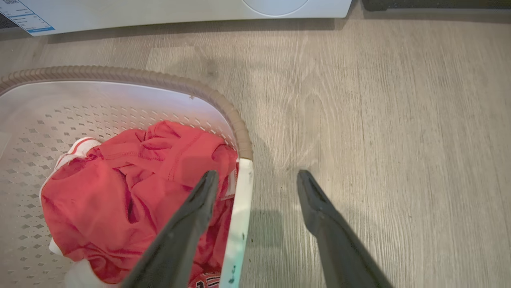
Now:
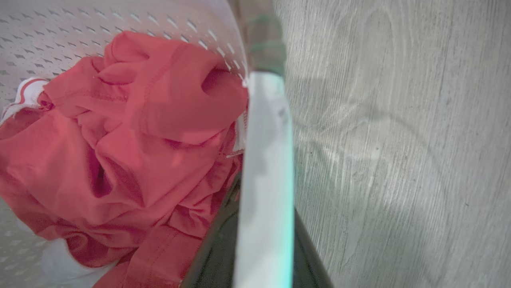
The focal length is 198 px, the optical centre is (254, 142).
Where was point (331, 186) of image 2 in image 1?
[301, 213]
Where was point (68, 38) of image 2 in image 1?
[122, 121]
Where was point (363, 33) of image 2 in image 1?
[304, 107]
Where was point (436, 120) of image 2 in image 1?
[365, 155]
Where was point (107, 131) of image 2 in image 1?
[141, 178]
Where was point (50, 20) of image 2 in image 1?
[114, 111]
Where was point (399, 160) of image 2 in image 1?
[347, 187]
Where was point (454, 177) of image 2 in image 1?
[392, 195]
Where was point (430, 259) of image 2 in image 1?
[397, 271]
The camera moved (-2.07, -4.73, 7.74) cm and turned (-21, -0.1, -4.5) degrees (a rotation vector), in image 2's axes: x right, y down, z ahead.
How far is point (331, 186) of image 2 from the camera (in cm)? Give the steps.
Same point in image 1: (301, 213)
Lens distortion: small
Without the rotation = (301, 213) rotated by (21, 0.1, 4.5) degrees = (296, 141)
Parallax in y = 141 - 186 = -45 px
Pixels from centre = 141 - 142 = -1 px
Depth = (focal length * move down - pixels from centre * move ahead) / parallax = (198 * (-4.73) - (-1) * 7.74) / (-45) = (-936.54 - (-7.74)) / (-45) = -928.8 / (-45) = 20.6 cm
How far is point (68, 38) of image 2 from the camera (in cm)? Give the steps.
Same point in image 1: (122, 121)
Lens distortion: too large to triangulate
Estimated depth ~ 13.9 cm
